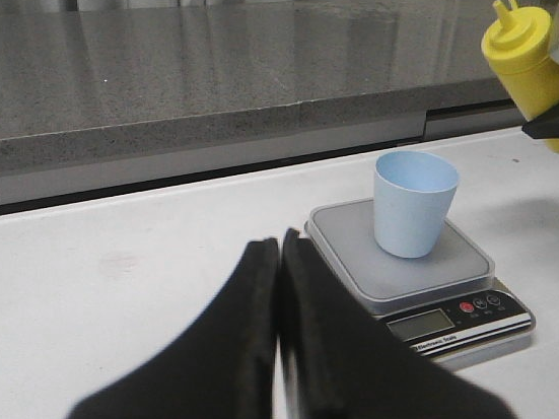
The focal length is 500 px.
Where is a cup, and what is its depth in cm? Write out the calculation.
Position in the image: (412, 234)
Edge pixels: (413, 257), (417, 152)
Size in the image = sqrt((417 - 413)**2 + (257 - 152)**2) = 105 px
Real size ~ 10.1 cm
Depth = focal length * real size / size in the image = 500 * 10.1 / 105 = 48.1 cm
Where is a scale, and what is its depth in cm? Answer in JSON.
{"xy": [441, 301], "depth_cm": 44.7}
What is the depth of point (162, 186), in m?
0.656
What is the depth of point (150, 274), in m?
0.502
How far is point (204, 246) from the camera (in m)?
0.542
